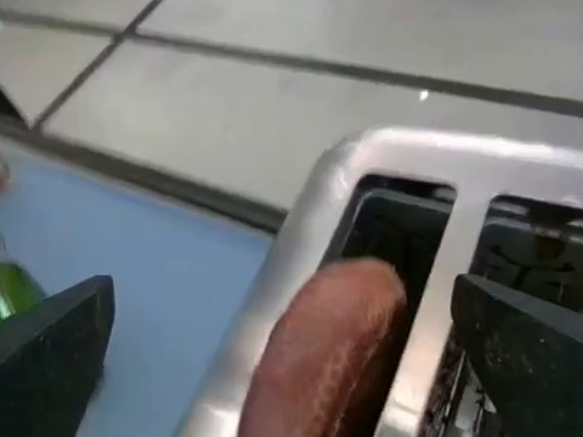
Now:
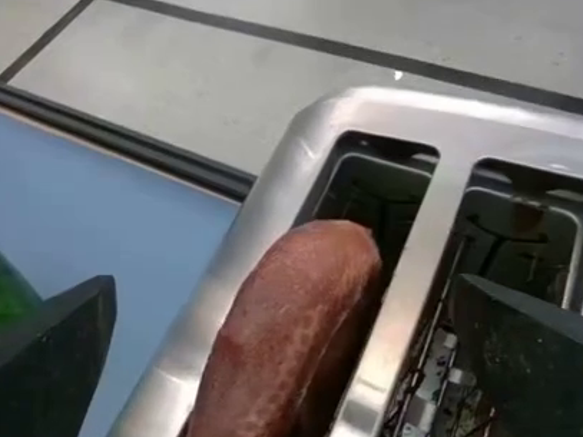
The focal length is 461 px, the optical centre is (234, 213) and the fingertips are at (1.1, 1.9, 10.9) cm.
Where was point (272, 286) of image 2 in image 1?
[302, 325]
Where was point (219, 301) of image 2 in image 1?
[256, 335]
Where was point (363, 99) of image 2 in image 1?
[382, 141]
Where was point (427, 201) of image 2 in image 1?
[447, 236]
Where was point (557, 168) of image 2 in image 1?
[571, 202]
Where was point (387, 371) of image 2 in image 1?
[417, 400]
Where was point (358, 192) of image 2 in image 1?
[383, 226]
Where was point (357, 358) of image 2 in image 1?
[388, 391]
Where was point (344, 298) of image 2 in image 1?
[371, 334]
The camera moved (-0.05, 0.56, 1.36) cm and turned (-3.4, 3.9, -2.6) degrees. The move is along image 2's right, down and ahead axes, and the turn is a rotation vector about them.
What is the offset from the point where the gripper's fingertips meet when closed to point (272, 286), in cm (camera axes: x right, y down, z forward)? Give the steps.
Same point in image 1: (302, 325)
Lens distortion: small
Without the rotation = (302, 325) rotated by (3.4, -3.9, 2.6) degrees = (265, 298)
Parallax in y = 298 - 286 = 12 px
Pixels from centre = 298 - 213 = 85 px
Depth = (focal length * move down - pixels from centre * move ahead) / parallax = (461 * 0.56 - 85 * 1.36) / 12 = (258.16 - 115.6) / 12 = 142.56 / 12 = 11.9 cm
Right of the camera = (x - centre x) * depth / focal length = (272 - 234) * 11.9 / 461 = 1.0 cm
Down from the camera = (y - centre y) * depth / focal length = (286 - 213) * 11.9 / 461 = 1.9 cm
Offset = (right, down, depth) - fingertips = (1.0, 1.9, 11.9) - (1.1, 1.9, 10.9) = (-0.1, 0.0, 1.0) cm
Between the fingers? maybe
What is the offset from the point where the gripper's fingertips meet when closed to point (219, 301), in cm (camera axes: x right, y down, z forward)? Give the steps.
Same point in image 1: (256, 335)
Lens distortion: small
Without the rotation = (256, 335) rotated by (3.4, -3.9, 2.6) degrees = (220, 306)
Parallax in y = 306 - 301 = 5 px, too small to triangulate
Estimated depth ≈ 15.7 cm
Right of the camera = (x - centre x) * depth / focal length = (219 - 234) * 15.7 / 461 = -0.5 cm
Down from the camera = (y - centre y) * depth / focal length = (301 - 213) * 15.7 / 461 = 3.0 cm
Offset = (right, down, depth) - fingertips = (-0.5, 3.0, 15.7) - (1.1, 1.9, 10.9) = (-1.6, 1.1, 4.8) cm
Between the fingers? no
